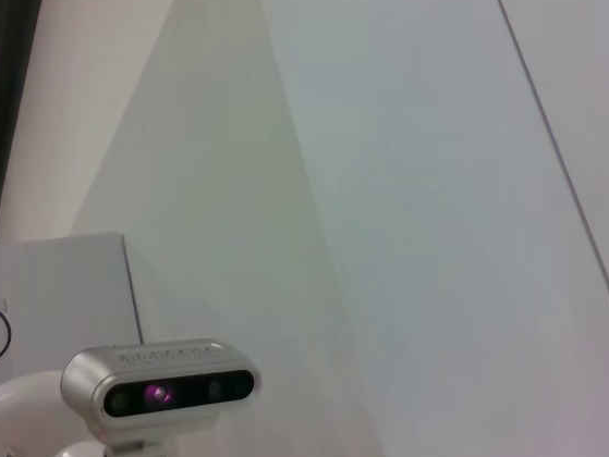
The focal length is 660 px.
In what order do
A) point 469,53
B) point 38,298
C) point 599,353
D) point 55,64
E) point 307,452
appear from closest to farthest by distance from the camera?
1. point 599,353
2. point 469,53
3. point 307,452
4. point 38,298
5. point 55,64

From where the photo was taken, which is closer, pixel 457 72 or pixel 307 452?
pixel 457 72

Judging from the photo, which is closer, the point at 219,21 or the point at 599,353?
the point at 599,353

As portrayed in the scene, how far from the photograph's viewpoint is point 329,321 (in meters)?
1.025

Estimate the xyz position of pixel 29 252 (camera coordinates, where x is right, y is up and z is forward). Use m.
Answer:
(-0.747, -0.067, 1.810)

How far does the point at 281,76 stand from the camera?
1.045m

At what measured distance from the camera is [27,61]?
2980 millimetres

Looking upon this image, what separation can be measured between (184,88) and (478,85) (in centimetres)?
88.4

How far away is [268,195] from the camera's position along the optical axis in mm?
1139

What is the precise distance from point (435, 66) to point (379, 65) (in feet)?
0.338

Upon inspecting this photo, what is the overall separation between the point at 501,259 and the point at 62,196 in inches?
85.17

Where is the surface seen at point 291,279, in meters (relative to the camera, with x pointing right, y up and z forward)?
(-0.022, -0.085, 1.109)

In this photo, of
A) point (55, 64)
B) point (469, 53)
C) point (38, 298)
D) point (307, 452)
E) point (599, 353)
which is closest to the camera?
point (599, 353)

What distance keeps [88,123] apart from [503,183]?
1736mm

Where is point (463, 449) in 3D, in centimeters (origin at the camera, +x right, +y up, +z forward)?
(17.3, -24.2, 72.3)

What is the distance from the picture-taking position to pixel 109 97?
190.3 cm

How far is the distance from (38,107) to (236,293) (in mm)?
1883

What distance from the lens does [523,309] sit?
2.094 feet

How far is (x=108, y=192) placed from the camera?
2.016m

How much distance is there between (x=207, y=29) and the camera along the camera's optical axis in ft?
4.243

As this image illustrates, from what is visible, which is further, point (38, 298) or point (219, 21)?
point (38, 298)

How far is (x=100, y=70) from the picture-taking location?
1.953 m

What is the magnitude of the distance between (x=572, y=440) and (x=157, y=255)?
124.8 cm
